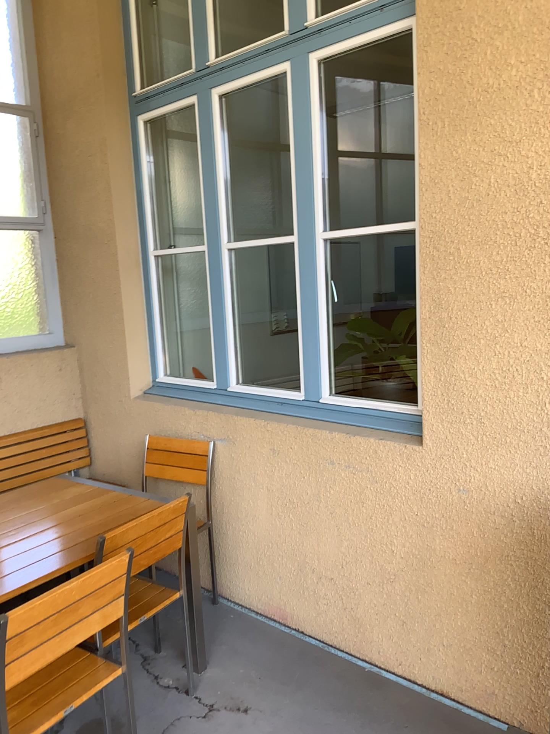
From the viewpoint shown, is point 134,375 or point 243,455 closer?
point 243,455

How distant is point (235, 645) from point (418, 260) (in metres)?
1.87

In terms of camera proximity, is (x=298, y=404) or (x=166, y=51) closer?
(x=298, y=404)

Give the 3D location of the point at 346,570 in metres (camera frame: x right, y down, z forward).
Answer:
(0.31, 0.91, 2.63)

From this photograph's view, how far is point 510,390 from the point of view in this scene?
2029mm

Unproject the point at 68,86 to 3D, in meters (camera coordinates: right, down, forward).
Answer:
(-1.20, -1.59, 3.57)

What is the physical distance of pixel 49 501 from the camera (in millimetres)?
2682

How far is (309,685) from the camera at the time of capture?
2.47 m

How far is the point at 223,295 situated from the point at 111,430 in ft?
4.10

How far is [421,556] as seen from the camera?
237 centimetres

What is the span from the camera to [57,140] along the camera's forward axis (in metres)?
3.74

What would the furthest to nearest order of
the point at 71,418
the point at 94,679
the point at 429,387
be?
the point at 71,418
the point at 429,387
the point at 94,679

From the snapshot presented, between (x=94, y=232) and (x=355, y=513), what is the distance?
2203 mm

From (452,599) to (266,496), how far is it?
965 mm

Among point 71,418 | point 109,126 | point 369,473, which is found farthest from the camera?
point 71,418

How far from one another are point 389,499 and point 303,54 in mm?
1881

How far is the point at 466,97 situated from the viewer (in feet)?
6.57

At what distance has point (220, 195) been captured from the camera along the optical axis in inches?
121

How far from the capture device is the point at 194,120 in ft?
10.3

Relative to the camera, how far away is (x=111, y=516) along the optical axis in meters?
2.42

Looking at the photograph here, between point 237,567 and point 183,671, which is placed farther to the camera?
point 237,567

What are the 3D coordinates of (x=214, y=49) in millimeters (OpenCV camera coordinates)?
(-283, -1488, 2934)

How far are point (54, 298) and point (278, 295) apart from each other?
160cm
